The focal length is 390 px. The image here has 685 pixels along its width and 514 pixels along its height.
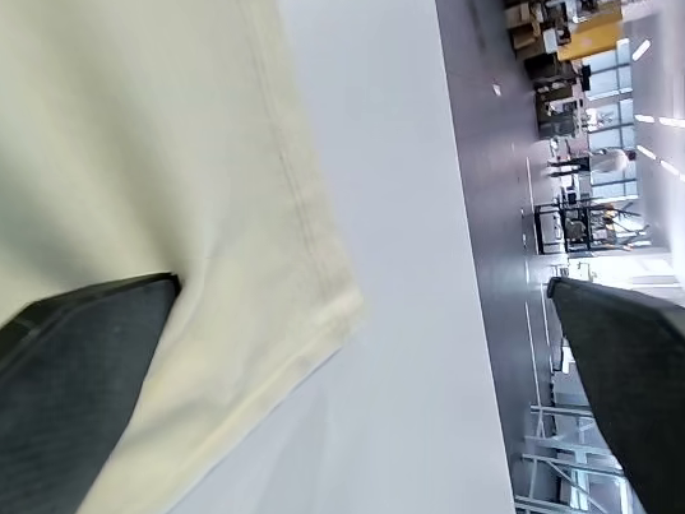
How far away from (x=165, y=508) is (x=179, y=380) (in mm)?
28

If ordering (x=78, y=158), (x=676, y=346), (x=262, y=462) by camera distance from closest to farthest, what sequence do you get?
(x=676, y=346) → (x=78, y=158) → (x=262, y=462)

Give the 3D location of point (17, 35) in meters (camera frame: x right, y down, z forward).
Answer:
(-0.059, -0.040, 0.073)

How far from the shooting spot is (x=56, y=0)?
0.258ft

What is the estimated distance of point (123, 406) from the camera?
0.246 feet

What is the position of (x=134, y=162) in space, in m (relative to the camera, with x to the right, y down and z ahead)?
(-0.046, -0.021, 0.089)

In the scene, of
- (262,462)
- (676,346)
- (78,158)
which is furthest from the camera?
(262,462)

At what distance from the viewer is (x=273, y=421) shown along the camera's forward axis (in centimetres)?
12.2

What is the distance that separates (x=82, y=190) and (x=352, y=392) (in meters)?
0.119

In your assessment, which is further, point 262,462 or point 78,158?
point 262,462

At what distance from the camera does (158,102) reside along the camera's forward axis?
95 mm

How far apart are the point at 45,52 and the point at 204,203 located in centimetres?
4.2

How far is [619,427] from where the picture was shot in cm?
6.7

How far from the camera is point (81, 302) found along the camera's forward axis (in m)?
0.066

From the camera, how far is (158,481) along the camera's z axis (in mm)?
88

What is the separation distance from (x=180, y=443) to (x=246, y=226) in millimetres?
58

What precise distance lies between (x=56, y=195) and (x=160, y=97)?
0.034 m

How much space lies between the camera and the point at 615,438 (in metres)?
0.068

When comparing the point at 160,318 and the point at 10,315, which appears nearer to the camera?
the point at 10,315

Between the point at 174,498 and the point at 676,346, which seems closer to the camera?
the point at 676,346

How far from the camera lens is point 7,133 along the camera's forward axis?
7.1cm

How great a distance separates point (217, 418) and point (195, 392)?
1.1 cm

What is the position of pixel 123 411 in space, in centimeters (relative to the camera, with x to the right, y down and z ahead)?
(-4.1, 2.9, 7.5)
